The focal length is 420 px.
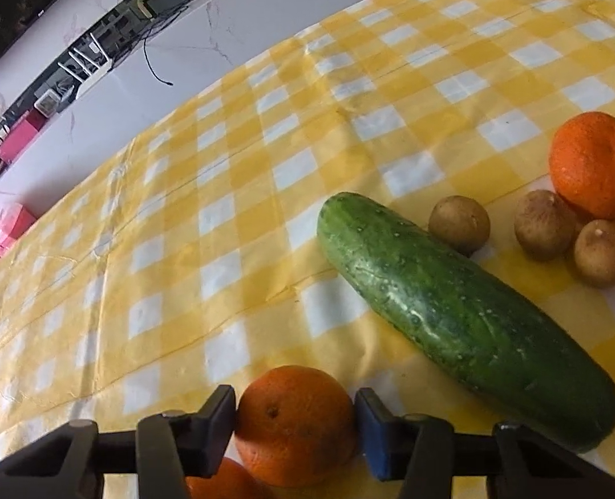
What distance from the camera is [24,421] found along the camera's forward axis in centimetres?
27.0

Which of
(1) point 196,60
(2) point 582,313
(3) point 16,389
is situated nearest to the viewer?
(2) point 582,313

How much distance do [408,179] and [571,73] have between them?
0.13 meters

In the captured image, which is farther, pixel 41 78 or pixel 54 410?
pixel 41 78

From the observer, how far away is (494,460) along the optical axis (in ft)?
0.25

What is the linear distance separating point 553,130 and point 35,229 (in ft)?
1.90

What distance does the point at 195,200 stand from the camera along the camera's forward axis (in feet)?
1.03

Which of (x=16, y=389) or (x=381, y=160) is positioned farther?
(x=16, y=389)

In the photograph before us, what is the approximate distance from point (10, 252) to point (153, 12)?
1463 mm

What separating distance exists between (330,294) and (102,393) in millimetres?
162

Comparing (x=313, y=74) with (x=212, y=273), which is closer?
(x=212, y=273)

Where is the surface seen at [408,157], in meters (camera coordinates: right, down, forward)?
(0.056, -0.052, 0.233)

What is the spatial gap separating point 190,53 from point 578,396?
162.9 cm

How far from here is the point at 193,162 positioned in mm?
353

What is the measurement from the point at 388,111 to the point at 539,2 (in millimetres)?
183

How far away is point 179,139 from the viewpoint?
15.45 inches

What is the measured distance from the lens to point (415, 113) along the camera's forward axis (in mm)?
254

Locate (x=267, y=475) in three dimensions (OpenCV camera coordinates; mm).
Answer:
(-12, 70, 119)

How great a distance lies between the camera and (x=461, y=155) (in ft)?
0.71

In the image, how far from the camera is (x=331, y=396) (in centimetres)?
12.5

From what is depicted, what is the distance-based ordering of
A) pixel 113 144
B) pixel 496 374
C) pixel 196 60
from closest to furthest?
1. pixel 496 374
2. pixel 196 60
3. pixel 113 144

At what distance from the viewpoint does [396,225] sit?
16.6 cm

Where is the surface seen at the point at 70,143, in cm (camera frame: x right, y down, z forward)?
(-97.3, -46.4, 155.2)
